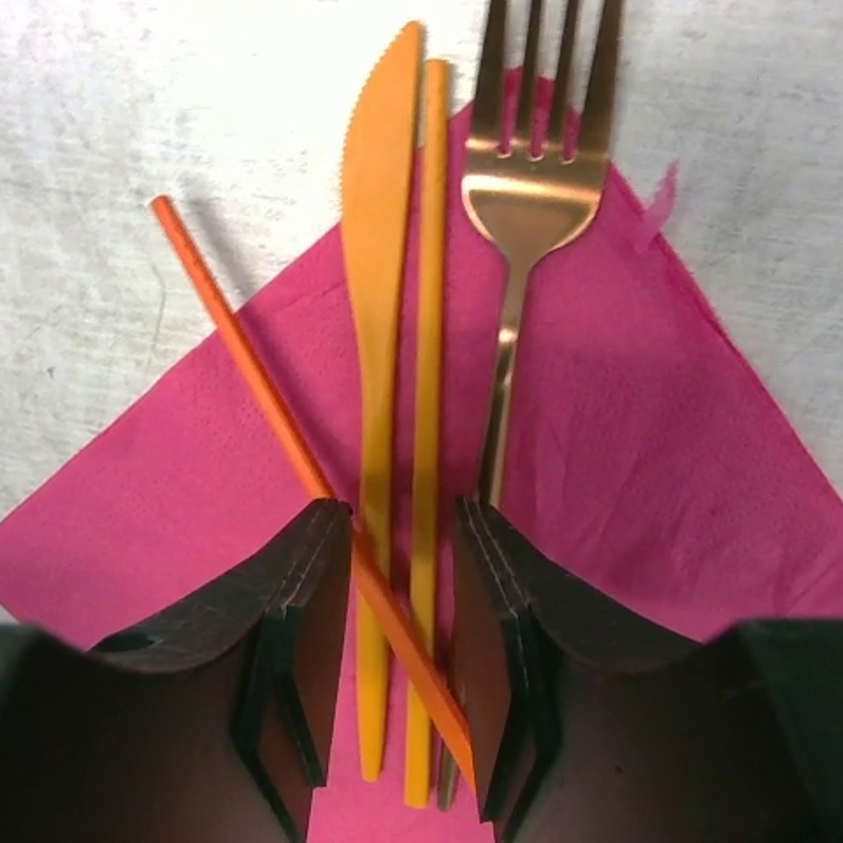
(1) How far past the fingertips, in the pointing direction, is the fork at pixel 533,194? I need it in centimeters. No need to be exact.
Solution: 4 cm
(2) Left or right of the gripper: the fork at pixel 533,194?
Solution: right
(3) So is the napkin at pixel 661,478 left of the fingers, or right of them?
Solution: right
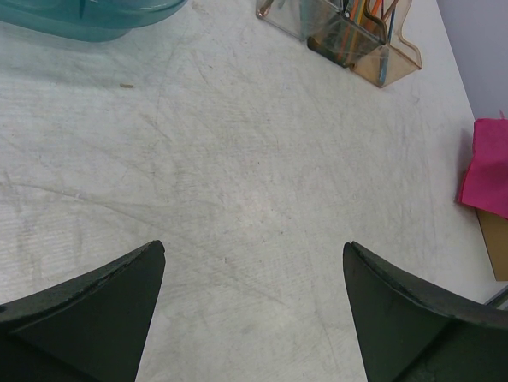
(4) How far past the fingertips, in the pointing direction, is the organizer at pixel 357,43? I need it in centimeters. No need to be exact.
Solution: 35 cm
(5) Left or right of the gripper: the organizer at pixel 357,43?
Solution: right
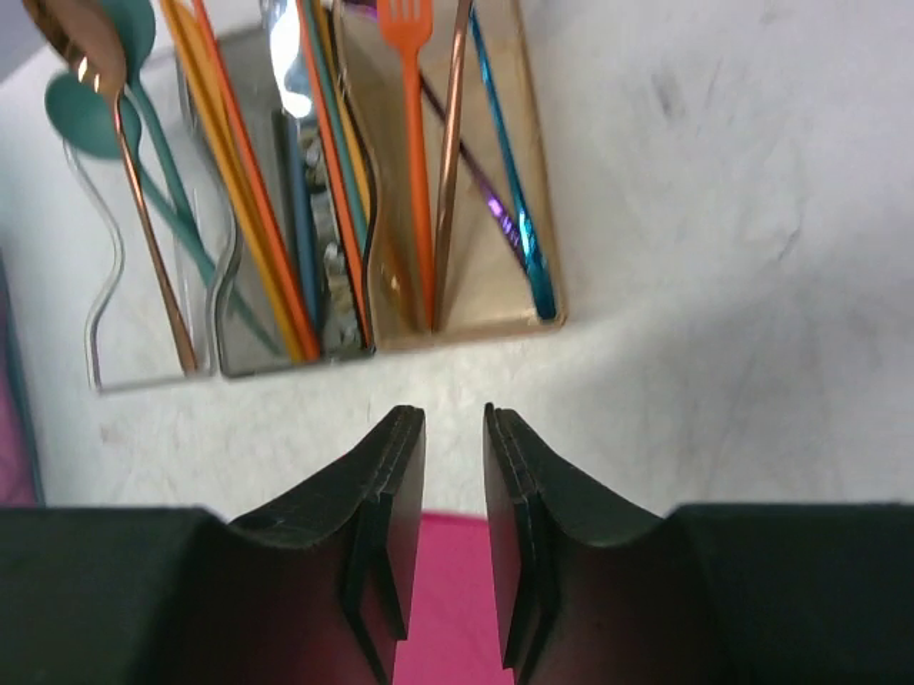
(6) How far past the fingertips, in the pointing direction, is the organizer at pixel 487,303? I need it in centimeters. No need to be exact.
Solution: 12 cm
(7) Left or right of the gripper: the teal spoon at pixel 77,110?
Solution: left
